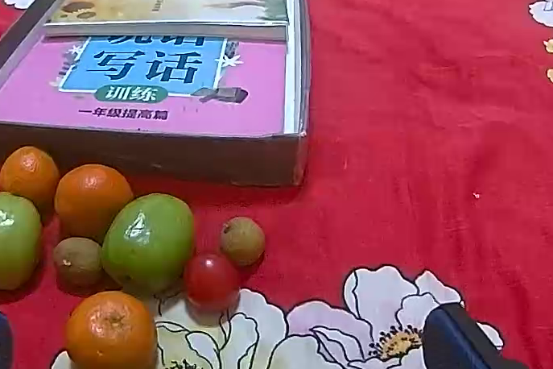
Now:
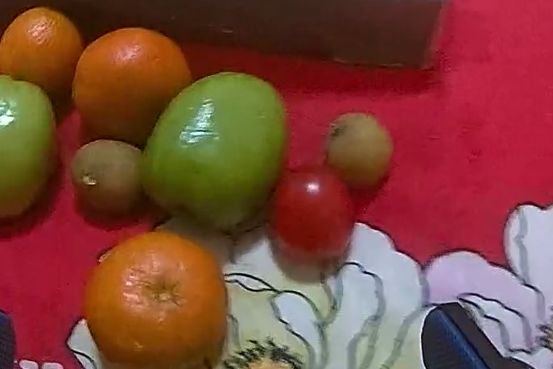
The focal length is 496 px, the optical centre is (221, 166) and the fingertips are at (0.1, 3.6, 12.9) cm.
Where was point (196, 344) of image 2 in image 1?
[137, 357]
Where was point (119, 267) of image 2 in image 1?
[86, 309]
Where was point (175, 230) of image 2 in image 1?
[122, 290]
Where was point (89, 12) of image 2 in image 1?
[62, 150]
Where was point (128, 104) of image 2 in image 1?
[91, 214]
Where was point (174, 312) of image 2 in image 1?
[122, 333]
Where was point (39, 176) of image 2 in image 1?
[31, 260]
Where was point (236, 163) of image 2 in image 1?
[160, 250]
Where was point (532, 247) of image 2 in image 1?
[363, 295]
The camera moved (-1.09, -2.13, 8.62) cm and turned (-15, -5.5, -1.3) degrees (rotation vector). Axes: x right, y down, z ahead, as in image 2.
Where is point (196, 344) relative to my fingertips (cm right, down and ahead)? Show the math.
In image 1: (137, 357)
Lens distortion: too large to triangulate
Estimated depth ≈ 12.4 cm
Right of the camera ≈ -0.6 cm
Down from the camera ≈ 4.7 cm
Offset = (right, down, depth) - fingertips = (-0.6, 4.7, 12.4) - (0.1, 3.6, 12.9) = (-0.7, 1.1, -0.5) cm
Between the fingers? yes
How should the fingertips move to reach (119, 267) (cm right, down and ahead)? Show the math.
In image 1: (86, 309)
Lens distortion: too large to triangulate
Estimated depth ≈ 12.8 cm
Right of the camera = (x - centre x) * depth / focal length = (119 - 221) * 12.8 / 496 = -2.6 cm
Down from the camera = (y - centre y) * depth / focal length = (267 - 166) * 12.8 / 496 = 2.6 cm
Offset = (right, down, depth) - fingertips = (-2.6, 2.6, 12.8) - (0.1, 3.6, 12.9) = (-2.7, -1.0, -0.1) cm
Between the fingers? maybe
